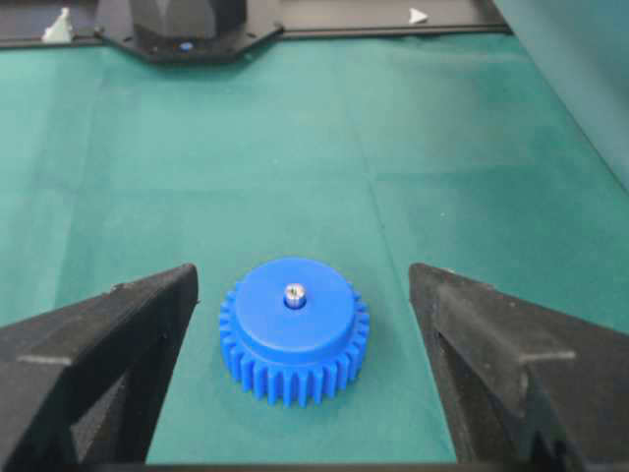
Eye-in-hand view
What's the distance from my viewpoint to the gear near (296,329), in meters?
0.335 m

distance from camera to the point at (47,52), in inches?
23.4 in

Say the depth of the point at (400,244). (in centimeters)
44.8 cm

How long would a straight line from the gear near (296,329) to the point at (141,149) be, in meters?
0.241 m

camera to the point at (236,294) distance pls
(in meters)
0.352 m

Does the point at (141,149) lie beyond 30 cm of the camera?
Yes

